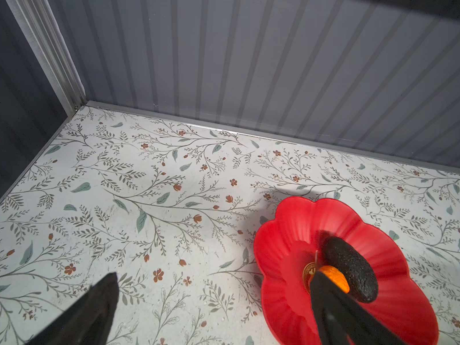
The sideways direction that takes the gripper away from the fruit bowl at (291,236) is left.
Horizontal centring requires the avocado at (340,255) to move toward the left.
